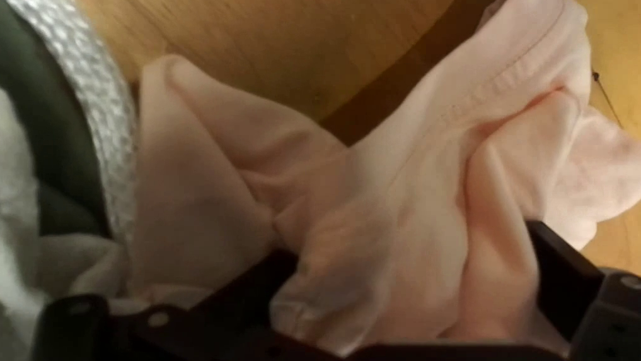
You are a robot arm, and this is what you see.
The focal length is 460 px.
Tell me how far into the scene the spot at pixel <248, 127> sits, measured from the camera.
Around 15 centimeters
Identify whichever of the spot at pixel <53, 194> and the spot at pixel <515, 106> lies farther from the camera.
The spot at pixel <515, 106>
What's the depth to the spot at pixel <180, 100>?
Around 14 centimeters
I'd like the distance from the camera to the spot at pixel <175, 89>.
Around 14 centimeters
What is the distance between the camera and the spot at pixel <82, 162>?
Around 14 centimeters
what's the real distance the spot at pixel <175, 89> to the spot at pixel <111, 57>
Around 2 centimeters
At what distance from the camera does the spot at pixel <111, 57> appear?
Around 14 centimeters
